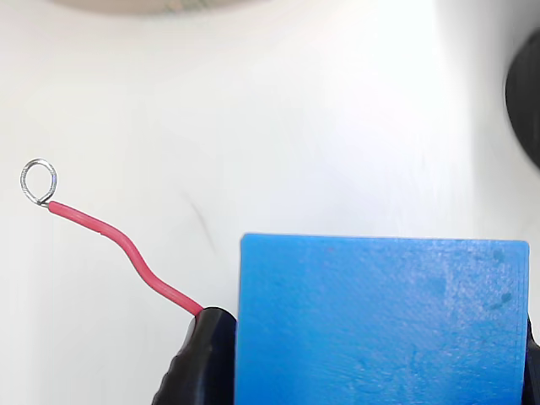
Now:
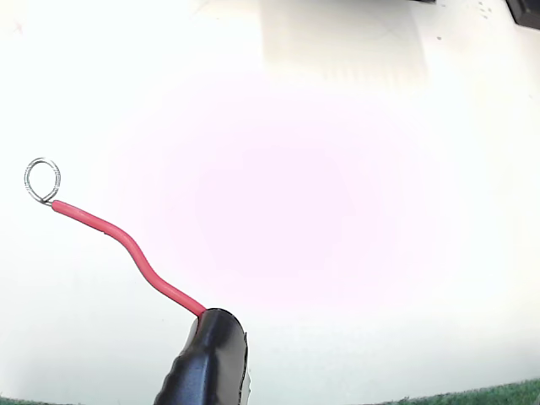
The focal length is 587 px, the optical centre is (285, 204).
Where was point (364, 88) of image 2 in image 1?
out of view
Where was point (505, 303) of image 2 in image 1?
out of view
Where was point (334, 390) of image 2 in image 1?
out of view
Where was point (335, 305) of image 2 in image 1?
out of view
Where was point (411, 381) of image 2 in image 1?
out of view
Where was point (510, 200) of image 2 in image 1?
out of view
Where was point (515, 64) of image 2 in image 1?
out of view
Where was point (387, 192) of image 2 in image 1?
out of view
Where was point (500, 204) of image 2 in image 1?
out of view
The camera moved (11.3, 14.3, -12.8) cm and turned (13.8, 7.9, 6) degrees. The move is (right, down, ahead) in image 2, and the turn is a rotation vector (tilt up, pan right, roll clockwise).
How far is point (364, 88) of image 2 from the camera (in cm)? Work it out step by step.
Match in image 1: out of view, so can't triangulate
Estimated depth ≈ 28.5 cm
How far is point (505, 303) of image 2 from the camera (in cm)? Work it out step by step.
Match in image 1: out of view, so can't triangulate
Estimated depth ≈ 23.9 cm
